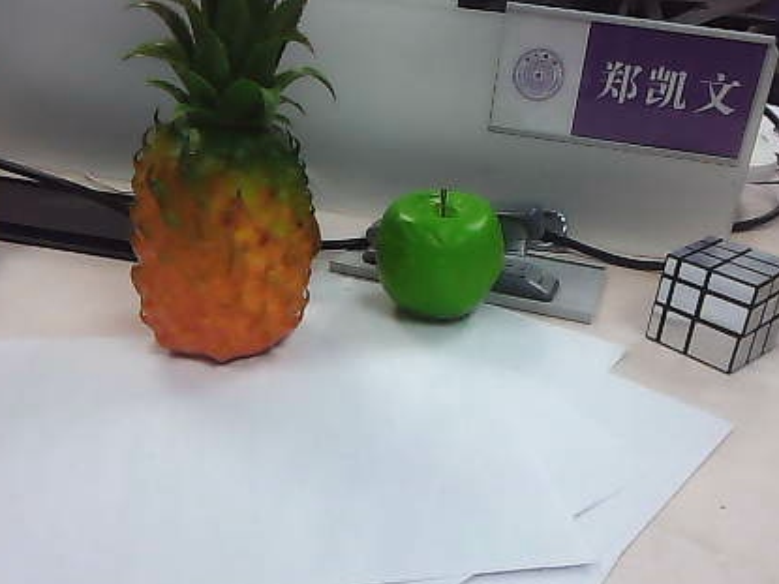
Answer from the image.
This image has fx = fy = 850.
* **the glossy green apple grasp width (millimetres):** 75
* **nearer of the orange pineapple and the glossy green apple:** orange pineapple
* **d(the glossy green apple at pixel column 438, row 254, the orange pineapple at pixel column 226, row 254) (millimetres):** 127
